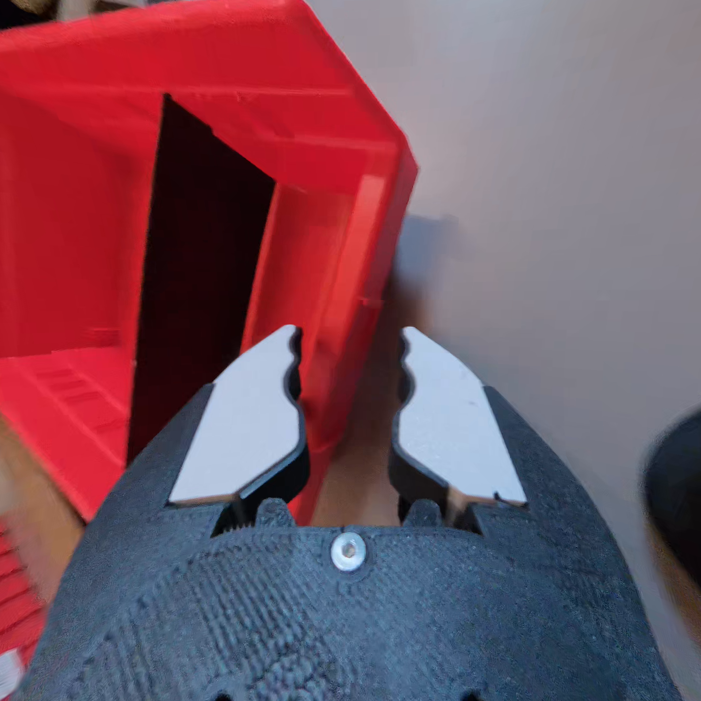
Query: From the camera's point of view, is the red bin @ column 95, row 190 or the surface at column 265, row 406 farther away?
(a) the surface at column 265, row 406
(b) the red bin @ column 95, row 190
Result: b
Query: Say the depth of the surface at column 168, row 275.
(a) 0.147 m
(b) 0.029 m
(c) 0.086 m
(d) 0.050 m
Result: a
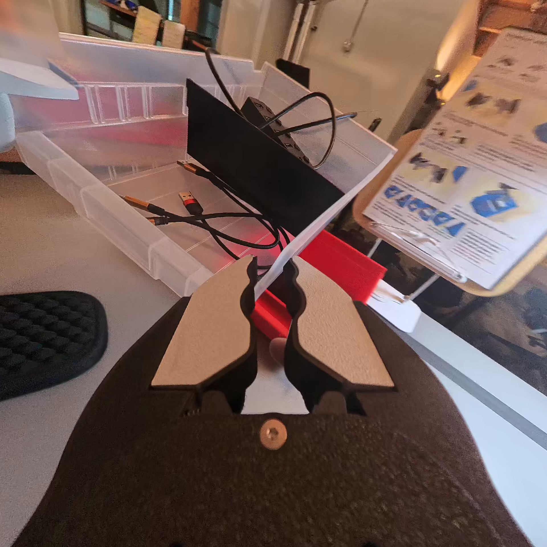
Query: From the camera's point of view, is the surface at column 541, row 375 or the surface at column 328, row 60 farther away?
(a) the surface at column 541, row 375
(b) the surface at column 328, row 60
Result: b
Query: Say the depth of the surface at column 522, row 457.
(a) 0.116 m
(b) 0.370 m
(c) 0.170 m
(d) 0.251 m
Result: b
